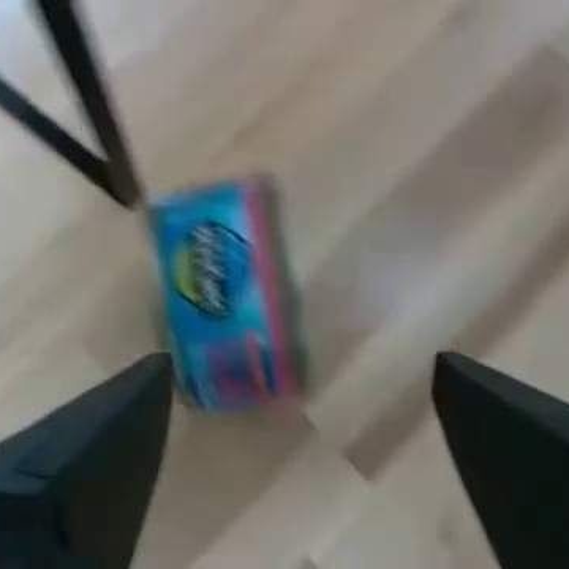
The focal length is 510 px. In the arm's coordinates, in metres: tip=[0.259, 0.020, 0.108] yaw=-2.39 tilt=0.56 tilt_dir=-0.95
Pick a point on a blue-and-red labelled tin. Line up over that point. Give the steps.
Blue-and-red labelled tin: at (225, 283)
Spot straight below the gripper: (279, 385)
Offset right in the image: about -0.018 m
Offset up in the image: about 0.031 m
Image right, in the arm's axes = (cos(yaw), sin(yaw)) = (cos(-2.39), sin(-2.39)) = (-0.731, -0.683)
Image up, in the arm's axes = (-sin(yaw), cos(yaw)) = (0.683, -0.731)
Move = offset right * image right + offset up * image up = -0.018 * (-0.731, -0.683) + 0.031 * (0.683, -0.731) = (0.034, -0.010) m
New position = tip + move = (0.259, 0.020) + (0.034, -0.010) = (0.293, 0.010) m
Distance to move = sqrt(0.034^2 + (-0.010)^2) = 0.035 m
Lined up already (within 0.02 m)? 0.035 >= 0.02, so no
